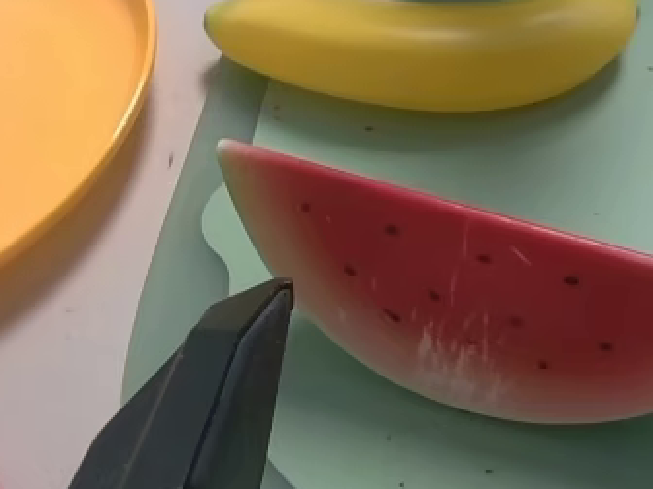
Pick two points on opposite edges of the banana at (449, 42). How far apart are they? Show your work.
Actual span ~ 14.1 cm
Edges: (237, 62), (634, 25)
Apparent span = sqrt((634 - 237)**2 + (62 - 25)**2) = 399 px
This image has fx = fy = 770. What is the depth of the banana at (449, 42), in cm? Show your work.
Depth = focal length * actual span / apparent span = 770 * 14.1 / 399 = 27.2 cm
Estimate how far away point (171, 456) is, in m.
0.082
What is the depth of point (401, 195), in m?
0.166
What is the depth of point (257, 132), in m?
0.270
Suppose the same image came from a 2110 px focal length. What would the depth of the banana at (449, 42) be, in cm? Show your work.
Depth = focal length * actual span / apparent span = 2110 * 14.1 / 399 = 74.6 cm
